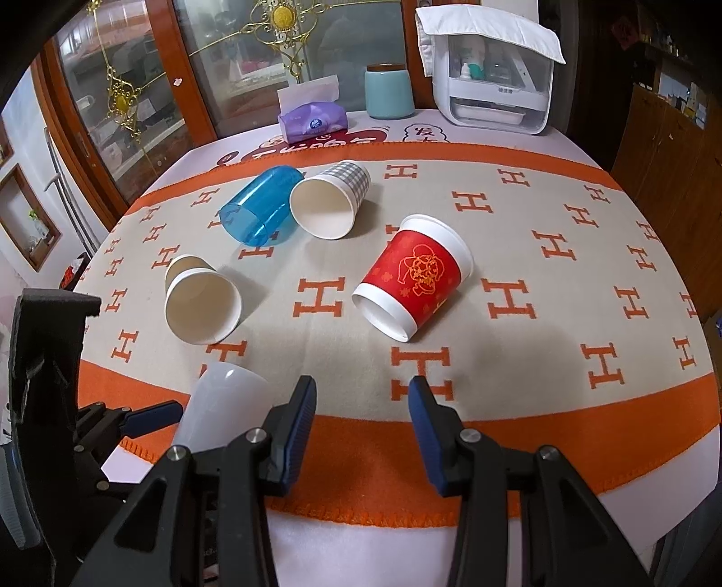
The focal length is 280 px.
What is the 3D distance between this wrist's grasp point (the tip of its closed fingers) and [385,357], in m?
0.081

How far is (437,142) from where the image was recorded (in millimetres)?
417

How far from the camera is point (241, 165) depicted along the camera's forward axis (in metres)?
0.463

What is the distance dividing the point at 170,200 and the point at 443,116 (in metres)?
0.640

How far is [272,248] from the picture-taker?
0.296 m

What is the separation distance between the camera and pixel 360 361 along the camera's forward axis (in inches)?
8.22

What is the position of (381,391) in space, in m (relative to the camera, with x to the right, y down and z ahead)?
(0.014, 0.058, 0.194)

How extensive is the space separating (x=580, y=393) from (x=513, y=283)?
0.388 feet

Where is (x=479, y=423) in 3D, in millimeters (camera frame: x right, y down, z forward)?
(82, 79, 170)

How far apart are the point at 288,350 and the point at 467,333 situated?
146 millimetres

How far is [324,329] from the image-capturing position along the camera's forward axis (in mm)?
228

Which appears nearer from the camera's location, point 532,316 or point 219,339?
point 532,316

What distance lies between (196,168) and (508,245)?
0.685m

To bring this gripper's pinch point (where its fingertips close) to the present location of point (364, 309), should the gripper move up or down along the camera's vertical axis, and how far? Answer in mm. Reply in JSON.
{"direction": "up", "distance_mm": 38}

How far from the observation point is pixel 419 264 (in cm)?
17.9

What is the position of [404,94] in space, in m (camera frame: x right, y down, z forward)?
(0.093, -0.473, 0.461)

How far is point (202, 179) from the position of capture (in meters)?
0.462

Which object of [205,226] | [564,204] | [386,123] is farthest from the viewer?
[386,123]

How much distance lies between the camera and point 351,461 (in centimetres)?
16.7

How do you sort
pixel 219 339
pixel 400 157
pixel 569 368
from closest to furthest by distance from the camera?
pixel 569 368 < pixel 219 339 < pixel 400 157

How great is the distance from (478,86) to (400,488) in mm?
623

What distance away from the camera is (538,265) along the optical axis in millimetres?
239

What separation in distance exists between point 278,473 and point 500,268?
25.1 centimetres

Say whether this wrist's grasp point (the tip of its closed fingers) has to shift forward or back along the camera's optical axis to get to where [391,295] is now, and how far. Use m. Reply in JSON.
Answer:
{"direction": "forward", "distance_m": 0.046}

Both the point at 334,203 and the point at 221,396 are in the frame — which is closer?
the point at 221,396

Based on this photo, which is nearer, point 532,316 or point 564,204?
point 532,316

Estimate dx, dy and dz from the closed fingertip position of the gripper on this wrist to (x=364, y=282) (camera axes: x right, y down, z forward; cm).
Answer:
(0.1, -5.6, 6.1)
